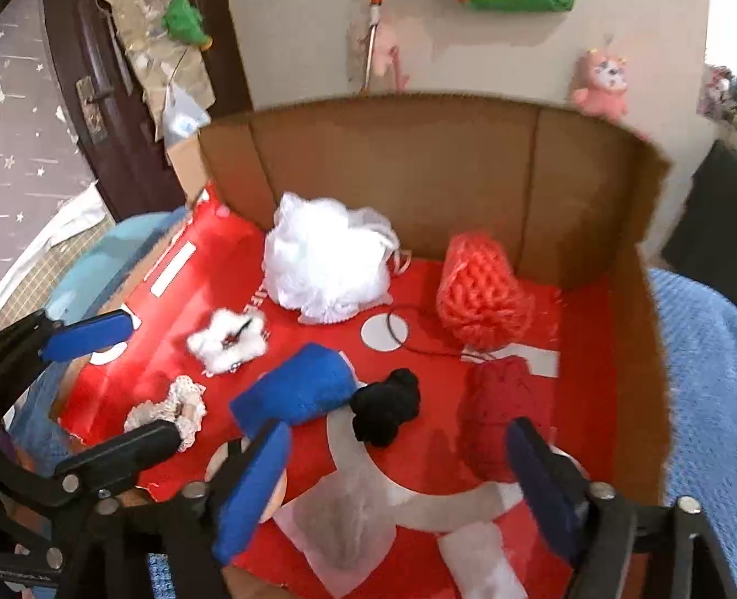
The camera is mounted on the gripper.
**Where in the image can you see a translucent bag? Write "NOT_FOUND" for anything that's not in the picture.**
(341, 524)

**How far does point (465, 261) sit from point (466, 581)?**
17.6 cm

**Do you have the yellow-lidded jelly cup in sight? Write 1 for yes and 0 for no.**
0

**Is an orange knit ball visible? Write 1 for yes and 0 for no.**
1

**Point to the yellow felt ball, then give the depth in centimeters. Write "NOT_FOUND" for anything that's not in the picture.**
NOT_FOUND

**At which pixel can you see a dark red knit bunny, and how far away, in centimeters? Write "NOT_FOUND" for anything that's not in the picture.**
(498, 413), 15.0 cm

